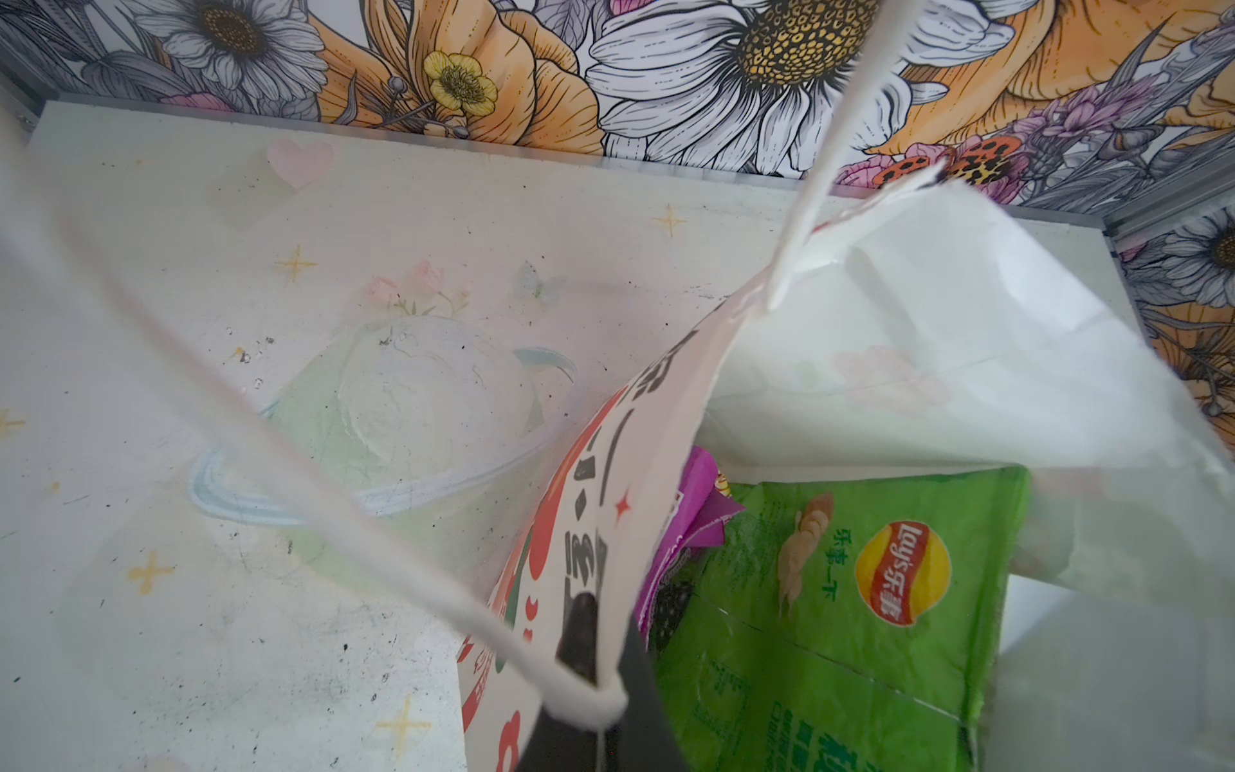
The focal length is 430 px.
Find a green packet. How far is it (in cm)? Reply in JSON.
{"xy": [846, 684], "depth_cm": 17.6}
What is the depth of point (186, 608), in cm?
27.6
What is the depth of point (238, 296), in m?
0.335
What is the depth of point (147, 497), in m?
0.288
